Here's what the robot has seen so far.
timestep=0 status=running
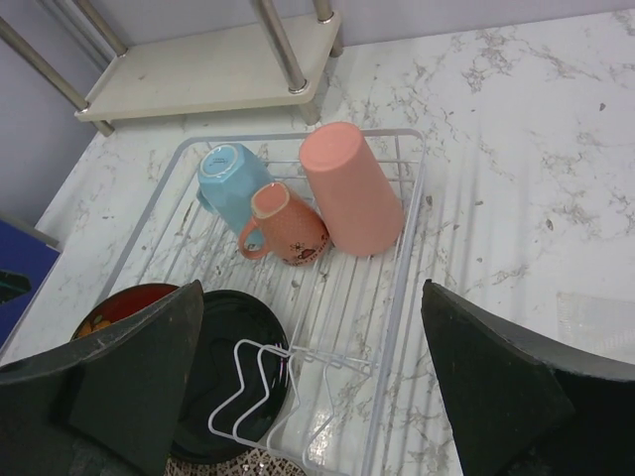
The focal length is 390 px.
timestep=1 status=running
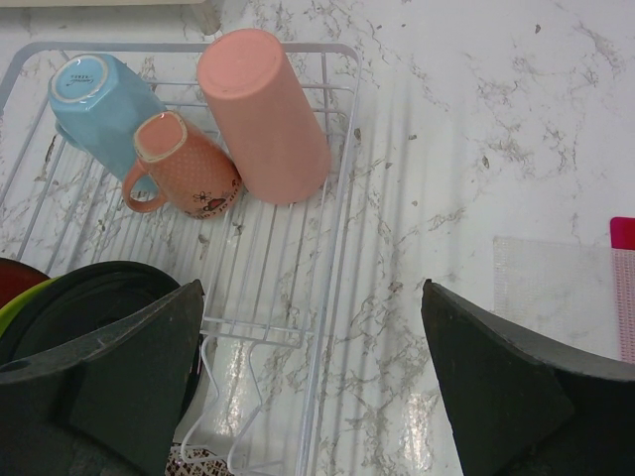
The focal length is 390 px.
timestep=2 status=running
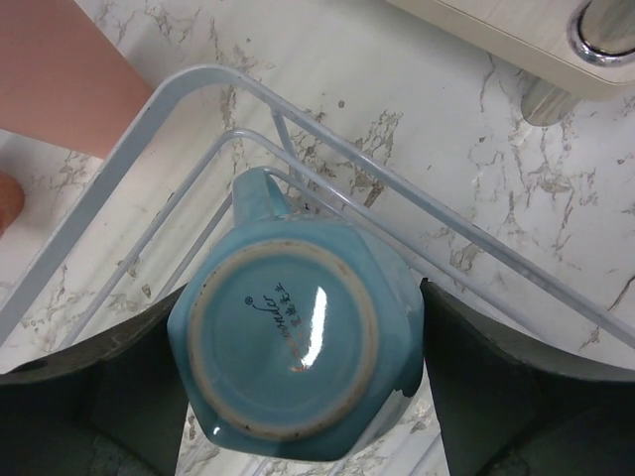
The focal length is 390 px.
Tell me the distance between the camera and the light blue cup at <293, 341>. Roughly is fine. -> around 9 cm
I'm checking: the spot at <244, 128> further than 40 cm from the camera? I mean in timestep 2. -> no
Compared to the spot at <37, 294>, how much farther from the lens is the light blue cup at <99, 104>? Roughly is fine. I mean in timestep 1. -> around 5 cm
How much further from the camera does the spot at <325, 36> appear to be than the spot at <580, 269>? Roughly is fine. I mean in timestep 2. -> around 4 cm
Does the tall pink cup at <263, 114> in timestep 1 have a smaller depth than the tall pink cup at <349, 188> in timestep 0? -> yes
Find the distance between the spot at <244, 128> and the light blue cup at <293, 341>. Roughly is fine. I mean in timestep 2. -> around 19 cm
